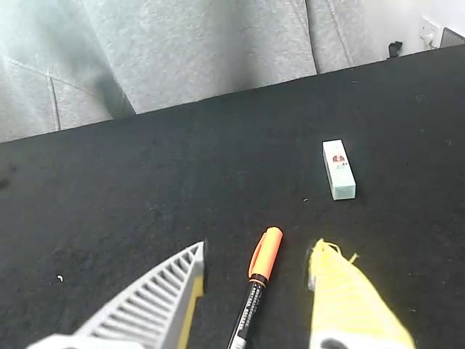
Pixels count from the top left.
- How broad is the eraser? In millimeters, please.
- 18 millimeters.
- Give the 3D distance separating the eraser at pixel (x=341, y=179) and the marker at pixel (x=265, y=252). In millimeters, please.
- 84 millimeters.
